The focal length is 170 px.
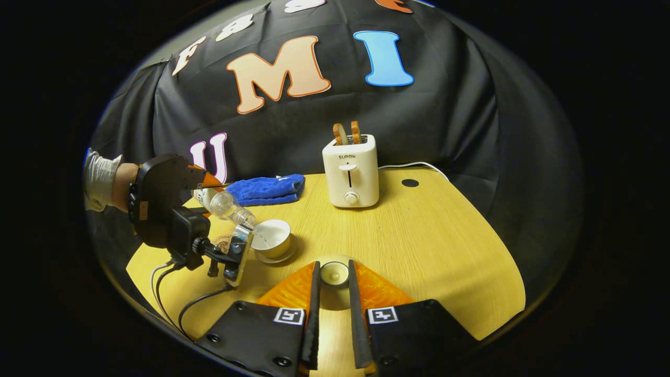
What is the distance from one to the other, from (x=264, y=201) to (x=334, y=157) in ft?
0.947

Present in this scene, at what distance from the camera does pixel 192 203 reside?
606 millimetres

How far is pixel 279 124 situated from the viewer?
0.574m

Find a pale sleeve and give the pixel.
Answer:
[98,177]

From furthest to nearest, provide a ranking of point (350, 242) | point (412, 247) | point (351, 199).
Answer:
1. point (351, 199)
2. point (350, 242)
3. point (412, 247)

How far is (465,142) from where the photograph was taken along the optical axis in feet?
1.490

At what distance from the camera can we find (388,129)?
1.682 ft

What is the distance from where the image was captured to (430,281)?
0.193 meters

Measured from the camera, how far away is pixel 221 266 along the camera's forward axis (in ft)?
0.867

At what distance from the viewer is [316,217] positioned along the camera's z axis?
0.408m

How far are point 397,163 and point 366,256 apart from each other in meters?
0.422

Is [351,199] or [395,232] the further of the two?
[351,199]

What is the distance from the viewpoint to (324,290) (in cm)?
11.9

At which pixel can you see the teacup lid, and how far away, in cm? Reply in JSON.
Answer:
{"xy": [333, 273], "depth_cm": 13.1}

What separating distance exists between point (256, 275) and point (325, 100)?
0.603 metres

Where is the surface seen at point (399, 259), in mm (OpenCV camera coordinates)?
(107, 127, 251)

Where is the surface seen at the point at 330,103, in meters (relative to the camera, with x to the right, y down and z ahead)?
(-0.019, -0.353, 0.507)

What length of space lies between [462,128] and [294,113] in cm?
61.9

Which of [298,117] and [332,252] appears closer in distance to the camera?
[332,252]
